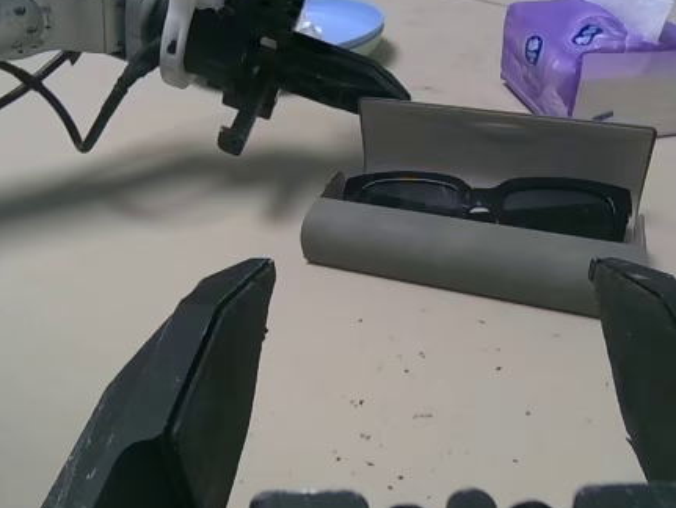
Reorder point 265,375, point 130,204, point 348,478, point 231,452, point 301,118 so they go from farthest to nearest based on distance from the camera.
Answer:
point 301,118, point 130,204, point 265,375, point 348,478, point 231,452

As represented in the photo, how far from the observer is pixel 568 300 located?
10.00 inches

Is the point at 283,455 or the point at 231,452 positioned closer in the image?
the point at 231,452

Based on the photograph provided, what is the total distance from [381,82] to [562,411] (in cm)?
19.6

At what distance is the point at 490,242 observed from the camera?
264mm

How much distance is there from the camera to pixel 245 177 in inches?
14.53

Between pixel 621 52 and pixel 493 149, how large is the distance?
111mm

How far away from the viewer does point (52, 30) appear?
304 mm

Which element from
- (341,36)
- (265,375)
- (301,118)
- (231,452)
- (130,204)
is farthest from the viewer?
(341,36)

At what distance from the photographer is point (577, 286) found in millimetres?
251

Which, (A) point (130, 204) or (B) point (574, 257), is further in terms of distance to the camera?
(A) point (130, 204)

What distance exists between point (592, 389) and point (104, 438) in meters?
0.191

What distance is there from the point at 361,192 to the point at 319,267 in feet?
0.151

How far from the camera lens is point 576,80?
1.172ft

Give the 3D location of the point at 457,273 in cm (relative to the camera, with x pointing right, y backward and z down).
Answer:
(5.2, -27.0, 0.8)

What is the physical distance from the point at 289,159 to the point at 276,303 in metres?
0.139

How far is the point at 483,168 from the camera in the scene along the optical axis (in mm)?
325

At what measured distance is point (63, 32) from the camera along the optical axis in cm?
30.6

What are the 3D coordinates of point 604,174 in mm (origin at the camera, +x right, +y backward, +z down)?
(133, -301, -40)

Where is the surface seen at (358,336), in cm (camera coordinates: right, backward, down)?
(0.9, -25.4, 3.3)

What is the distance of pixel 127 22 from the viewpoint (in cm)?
31.2

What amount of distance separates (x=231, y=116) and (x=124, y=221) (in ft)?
0.467

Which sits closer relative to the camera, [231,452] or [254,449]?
[231,452]
